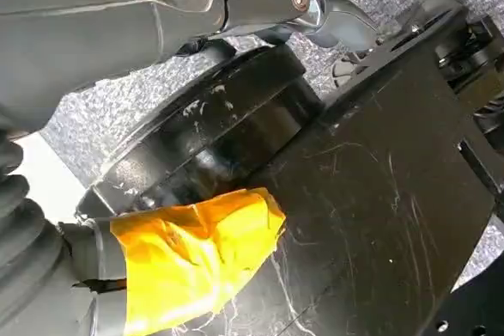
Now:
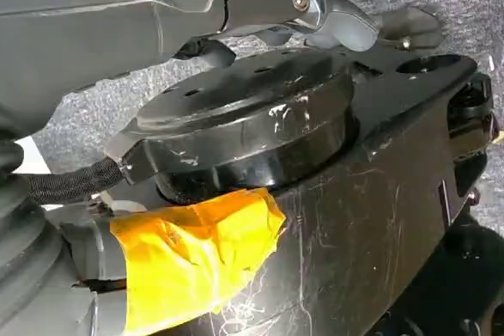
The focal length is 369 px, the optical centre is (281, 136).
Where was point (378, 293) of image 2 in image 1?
[409, 292]
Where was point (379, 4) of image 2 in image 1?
[391, 10]
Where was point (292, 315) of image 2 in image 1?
out of view
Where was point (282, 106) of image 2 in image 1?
[196, 103]
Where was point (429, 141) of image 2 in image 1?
[420, 99]
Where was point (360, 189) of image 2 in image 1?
[330, 169]
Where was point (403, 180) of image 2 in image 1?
[394, 149]
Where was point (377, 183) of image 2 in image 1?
[354, 158]
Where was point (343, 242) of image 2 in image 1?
[328, 236]
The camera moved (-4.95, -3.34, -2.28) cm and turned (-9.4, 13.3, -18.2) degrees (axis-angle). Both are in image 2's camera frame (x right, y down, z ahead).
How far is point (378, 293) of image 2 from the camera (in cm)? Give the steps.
Match in image 1: (409, 292)
Lens distortion: small
Without the rotation = (409, 292) rotated by (9.4, -13.3, 18.2) degrees = (275, 237)
Shift in x = 275 − 378 = -103 px
Pixels from centre = 275 − 281 = -6 px
Depth = (focal length × move right − pixels from centre × move ahead) ÷ shift = (369 × (-4.95) − (-6) × (-2.28)) ÷ (-103) = (-1826.55 − 13.68) ÷ (-103) = -1840.23 ÷ (-103) = 17.9 cm
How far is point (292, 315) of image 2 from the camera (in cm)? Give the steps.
Match in image 1: out of view, so can't triangulate
Depth by eye ≈ 15.2 cm
